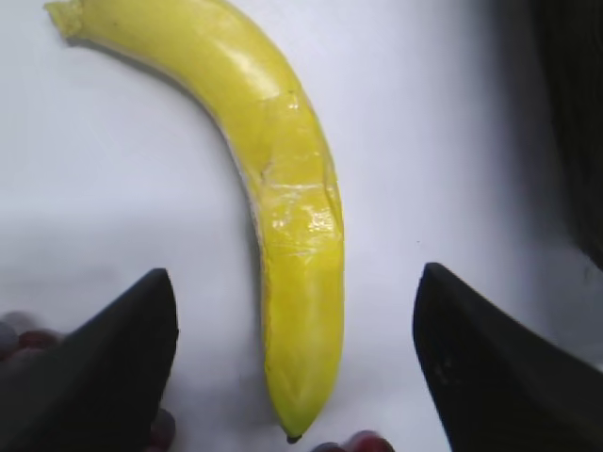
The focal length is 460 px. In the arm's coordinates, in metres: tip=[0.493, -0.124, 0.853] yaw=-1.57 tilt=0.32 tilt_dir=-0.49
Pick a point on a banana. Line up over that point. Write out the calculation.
Banana: at (284, 198)
Spot straight below the gripper: (281, 270)
Gap right in the image ≈ 0.001 m
Gap up in the image ≈ 0.024 m
Image right, in the arm's axes = (cos(yaw), sin(yaw)) = (cos(-1.57), sin(-1.57)) = (0.001, -1.000)
Image up, in the arm's axes = (-sin(yaw), cos(yaw)) = (1.000, 0.001)
Move = gap right × image right + gap up × image up = 0.001 × (0.001, -1.000) + 0.024 × (1.000, 0.001) = (0.024, -0.001) m
Goal = tip + move = (0.493, -0.124) + (0.024, -0.001) = (0.517, -0.125) m
Length of the move = √(0.024² + (-0.001)²) = 0.024 m
Already lined up (within 0.02 m)? 0.024 ≥ 0.02, so no
